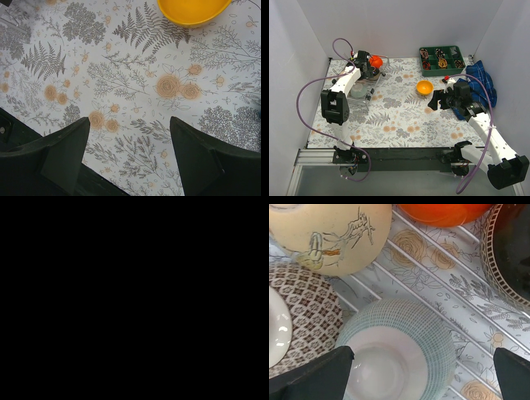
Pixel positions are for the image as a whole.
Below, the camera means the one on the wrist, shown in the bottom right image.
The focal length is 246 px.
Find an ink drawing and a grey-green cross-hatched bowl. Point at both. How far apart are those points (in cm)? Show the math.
Ink drawing: pixel (332, 252), depth: about 18.1 cm
Grey-green cross-hatched bowl: pixel (398, 359), depth: about 17.2 cm
Offset in the image plane: about 9.3 cm
Depth offset = 18.1 - 17.2 = 0.9 cm
Total distance = sqrt(offset in the image plane^2 + depth offset^2) = sqrt(9.3^2 + 0.9^2) = 9.3 cm
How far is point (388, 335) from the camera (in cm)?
17.9
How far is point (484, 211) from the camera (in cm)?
18.3
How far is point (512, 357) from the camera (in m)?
0.12
